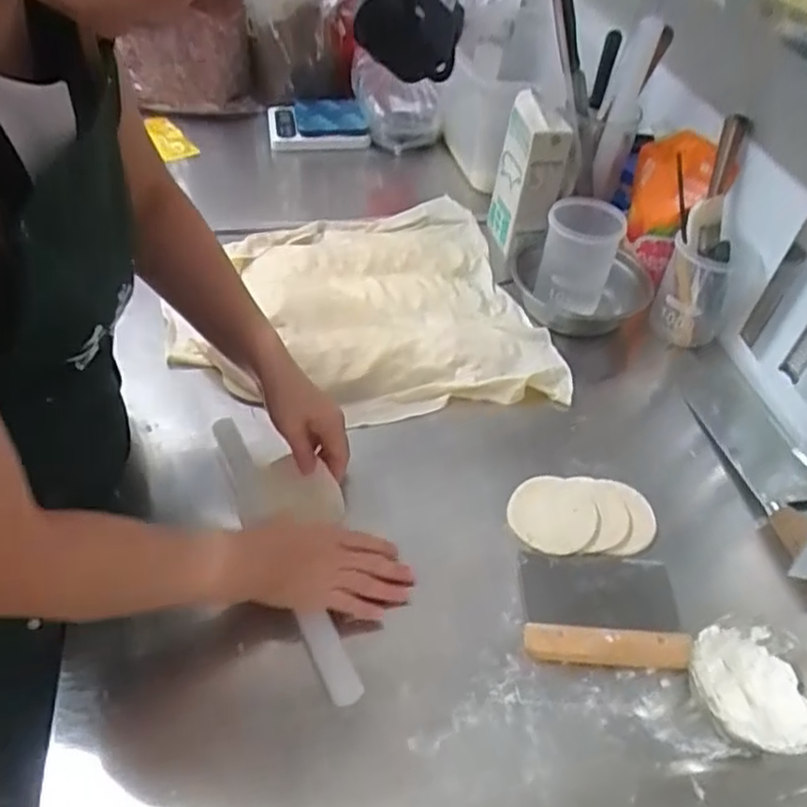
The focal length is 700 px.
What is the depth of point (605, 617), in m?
0.651
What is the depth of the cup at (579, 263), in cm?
93.4
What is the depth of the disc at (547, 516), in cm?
72.2
